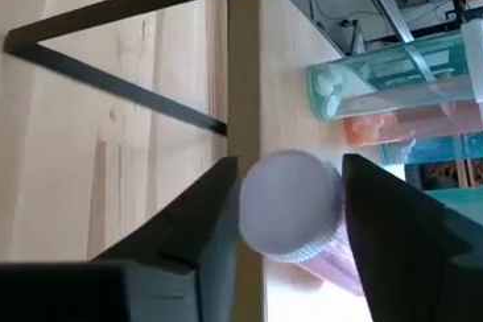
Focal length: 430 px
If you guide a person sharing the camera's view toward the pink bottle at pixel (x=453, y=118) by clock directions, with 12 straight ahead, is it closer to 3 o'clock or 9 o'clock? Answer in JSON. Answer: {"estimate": "3 o'clock"}
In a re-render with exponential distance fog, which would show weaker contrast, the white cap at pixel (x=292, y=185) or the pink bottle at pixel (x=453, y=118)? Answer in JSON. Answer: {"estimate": "the pink bottle"}
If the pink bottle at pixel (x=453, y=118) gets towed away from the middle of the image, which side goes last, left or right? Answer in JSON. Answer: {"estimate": "left"}
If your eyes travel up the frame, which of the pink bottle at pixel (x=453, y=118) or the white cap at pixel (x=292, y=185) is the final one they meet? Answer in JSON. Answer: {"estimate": "the pink bottle"}
